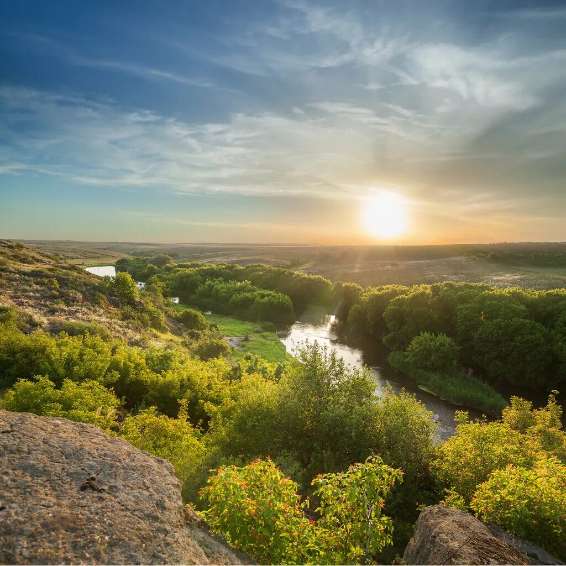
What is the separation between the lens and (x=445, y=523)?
9125 millimetres

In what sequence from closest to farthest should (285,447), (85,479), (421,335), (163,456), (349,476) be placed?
(85,479), (349,476), (163,456), (285,447), (421,335)

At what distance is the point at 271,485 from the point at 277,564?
1.44 m

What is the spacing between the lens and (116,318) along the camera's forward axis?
127 feet

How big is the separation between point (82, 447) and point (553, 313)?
5429 centimetres

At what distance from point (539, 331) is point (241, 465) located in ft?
138

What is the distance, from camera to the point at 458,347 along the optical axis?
44188 mm

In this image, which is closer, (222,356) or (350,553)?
(350,553)

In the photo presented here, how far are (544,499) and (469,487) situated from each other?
5.36m

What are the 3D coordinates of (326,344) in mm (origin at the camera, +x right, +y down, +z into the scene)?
(7800, 10841, 57375)

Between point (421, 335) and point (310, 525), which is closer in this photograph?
point (310, 525)

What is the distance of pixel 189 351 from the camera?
41.2 m

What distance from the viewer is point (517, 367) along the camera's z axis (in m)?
39.9

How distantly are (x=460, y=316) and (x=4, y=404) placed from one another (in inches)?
2059

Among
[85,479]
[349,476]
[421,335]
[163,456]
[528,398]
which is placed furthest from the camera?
[421,335]

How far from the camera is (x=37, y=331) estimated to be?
2544 cm

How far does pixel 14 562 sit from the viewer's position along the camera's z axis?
4547 mm

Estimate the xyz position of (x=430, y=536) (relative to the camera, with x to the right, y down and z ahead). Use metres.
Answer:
(4.03, 6.92, 8.80)

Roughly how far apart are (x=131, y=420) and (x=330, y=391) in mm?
11104

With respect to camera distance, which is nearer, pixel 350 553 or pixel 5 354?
pixel 350 553

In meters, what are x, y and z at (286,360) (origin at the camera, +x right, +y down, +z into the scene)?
(0.53, 11.44, 47.62)

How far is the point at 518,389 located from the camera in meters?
40.6

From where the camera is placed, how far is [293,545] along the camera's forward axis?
716cm
